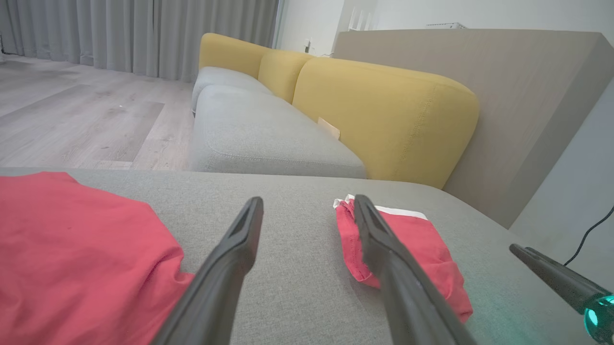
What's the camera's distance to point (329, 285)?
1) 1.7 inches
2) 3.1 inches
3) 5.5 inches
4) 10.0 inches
4
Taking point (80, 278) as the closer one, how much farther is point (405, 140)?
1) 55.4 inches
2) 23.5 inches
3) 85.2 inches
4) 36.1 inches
2
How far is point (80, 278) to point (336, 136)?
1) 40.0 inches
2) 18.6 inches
1
